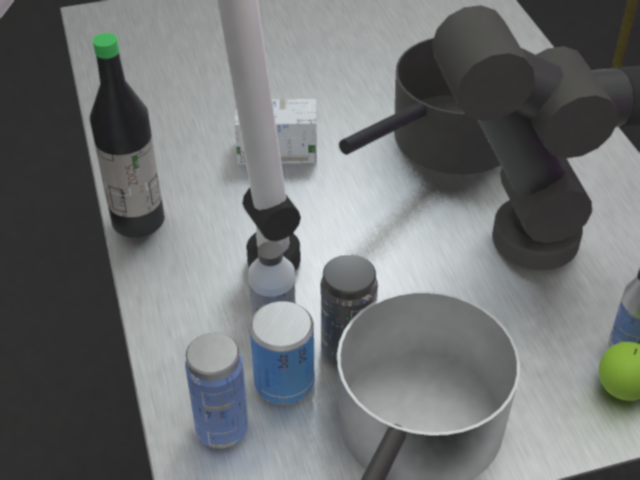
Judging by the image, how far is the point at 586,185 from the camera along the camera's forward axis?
4.818 ft

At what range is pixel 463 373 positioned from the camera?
1.219 m

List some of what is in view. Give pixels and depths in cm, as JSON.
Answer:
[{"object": "jar", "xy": [344, 297], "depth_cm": 114.2}, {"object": "bottle", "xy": [271, 277], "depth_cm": 120.2}]

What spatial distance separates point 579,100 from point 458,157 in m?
0.353

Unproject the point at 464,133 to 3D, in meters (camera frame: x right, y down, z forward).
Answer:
(0.207, -0.153, 1.430)

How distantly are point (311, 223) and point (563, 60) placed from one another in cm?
42.8

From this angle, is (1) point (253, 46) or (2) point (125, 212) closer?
(1) point (253, 46)

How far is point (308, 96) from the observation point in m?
1.626

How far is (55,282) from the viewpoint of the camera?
2.466 m

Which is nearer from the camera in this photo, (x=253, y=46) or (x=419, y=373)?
(x=253, y=46)

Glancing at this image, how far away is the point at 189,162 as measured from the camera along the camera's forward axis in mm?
1510

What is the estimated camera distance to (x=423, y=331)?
1211 millimetres

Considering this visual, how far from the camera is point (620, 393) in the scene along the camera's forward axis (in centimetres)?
116.6

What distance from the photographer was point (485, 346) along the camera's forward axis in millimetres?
1173

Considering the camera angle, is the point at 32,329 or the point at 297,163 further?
the point at 32,329

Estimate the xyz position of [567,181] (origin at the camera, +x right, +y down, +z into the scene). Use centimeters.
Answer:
(31.6, -7.5, 127.1)

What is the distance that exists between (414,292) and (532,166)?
0.227 meters

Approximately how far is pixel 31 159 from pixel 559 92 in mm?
1985
